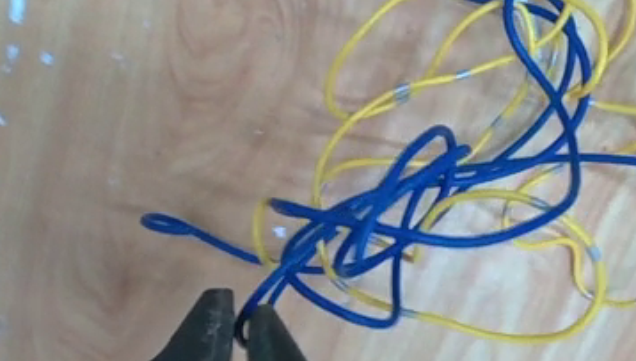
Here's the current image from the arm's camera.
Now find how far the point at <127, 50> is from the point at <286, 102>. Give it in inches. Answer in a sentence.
A straight line from the point at <286, 102> to the point at <127, 50> would be 1.5 inches long.
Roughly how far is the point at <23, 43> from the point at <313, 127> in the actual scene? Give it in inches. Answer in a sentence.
Measured in 3D, the distance from the point at <23, 43> to the point at <313, 127> is 2.7 inches.
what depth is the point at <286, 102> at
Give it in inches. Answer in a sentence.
The point at <286, 102> sits 6.9 inches from the camera.
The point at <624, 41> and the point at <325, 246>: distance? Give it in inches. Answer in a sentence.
The point at <624, 41> and the point at <325, 246> are 3.2 inches apart.
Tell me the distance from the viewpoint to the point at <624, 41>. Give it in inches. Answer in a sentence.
Looking through the camera, the point at <624, 41> is about 7.1 inches away.
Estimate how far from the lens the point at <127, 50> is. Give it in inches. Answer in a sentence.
The camera depth at the point at <127, 50> is 6.7 inches.
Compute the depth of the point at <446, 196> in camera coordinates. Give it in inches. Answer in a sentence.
The distance from the camera to the point at <446, 196> is 7.3 inches.
